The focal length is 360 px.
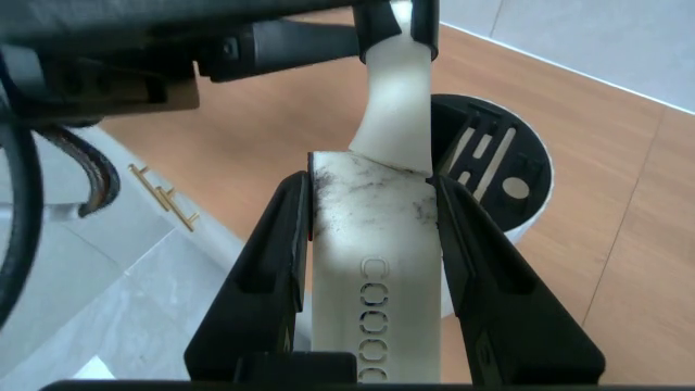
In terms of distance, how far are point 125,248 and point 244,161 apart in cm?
99.2

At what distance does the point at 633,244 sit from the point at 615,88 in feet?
1.003

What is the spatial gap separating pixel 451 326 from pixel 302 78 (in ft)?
1.748

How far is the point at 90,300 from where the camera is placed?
4.286 ft

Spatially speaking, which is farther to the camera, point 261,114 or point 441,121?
point 261,114

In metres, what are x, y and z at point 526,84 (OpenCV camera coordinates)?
(0.333, -0.206, 0.645)

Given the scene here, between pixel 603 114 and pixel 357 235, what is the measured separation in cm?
65.2

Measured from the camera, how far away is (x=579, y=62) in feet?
2.031

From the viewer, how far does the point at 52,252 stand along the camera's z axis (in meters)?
1.067

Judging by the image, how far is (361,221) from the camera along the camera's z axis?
131 mm

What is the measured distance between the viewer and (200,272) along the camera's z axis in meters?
1.369

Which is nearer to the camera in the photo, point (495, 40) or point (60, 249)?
point (495, 40)

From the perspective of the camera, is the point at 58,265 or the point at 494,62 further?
the point at 58,265

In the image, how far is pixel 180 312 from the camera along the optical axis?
1301mm

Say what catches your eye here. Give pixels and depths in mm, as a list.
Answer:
- utensil (391, 110): 136 mm

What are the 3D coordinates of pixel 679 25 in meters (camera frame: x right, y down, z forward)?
(0.481, -0.246, 0.505)

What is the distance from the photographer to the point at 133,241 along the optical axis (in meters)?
1.306

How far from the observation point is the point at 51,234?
40.55 inches
